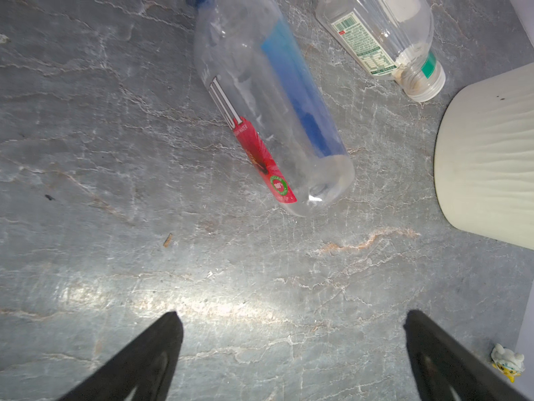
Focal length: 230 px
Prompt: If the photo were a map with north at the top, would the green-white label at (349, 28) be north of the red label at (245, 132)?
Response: Yes.

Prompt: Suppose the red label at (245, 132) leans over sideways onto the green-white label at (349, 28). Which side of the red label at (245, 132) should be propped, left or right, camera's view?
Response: Right.

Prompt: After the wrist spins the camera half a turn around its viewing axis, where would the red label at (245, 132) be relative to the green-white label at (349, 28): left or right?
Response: Right.

